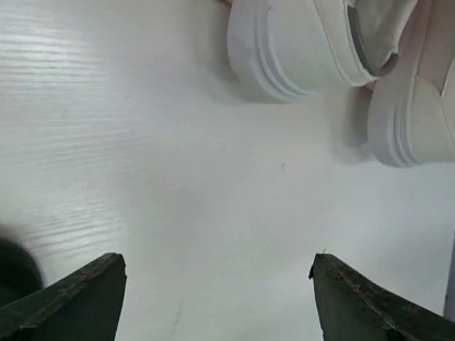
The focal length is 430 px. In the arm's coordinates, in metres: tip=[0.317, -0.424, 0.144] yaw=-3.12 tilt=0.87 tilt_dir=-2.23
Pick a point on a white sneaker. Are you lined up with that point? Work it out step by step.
White sneaker: at (321, 16)
Going straight down, the gripper lands at: (93, 198)
Offset right in the image ≈ 0.080 m
Offset up in the image ≈ 0.091 m
Image right, in the arm's axes = (cos(yaw), sin(yaw)) = (cos(-3.12), sin(-3.12)) = (-1.000, -0.022)
Image up, in the arm's axes = (-sin(yaw), cos(yaw)) = (0.022, -1.000)
Move = offset right × image right + offset up × image up = 0.080 × (-1.000, -0.022) + 0.091 × (0.022, -1.000) = (-0.078, -0.093) m
Target = tip + move = (0.317, -0.424) + (-0.078, -0.093) = (0.239, -0.517) m
Length of the move = √((-0.078)² + (-0.093)²) = 0.121 m
Lined up (within 0.02 m)? 0.121 ≥ 0.02, so no
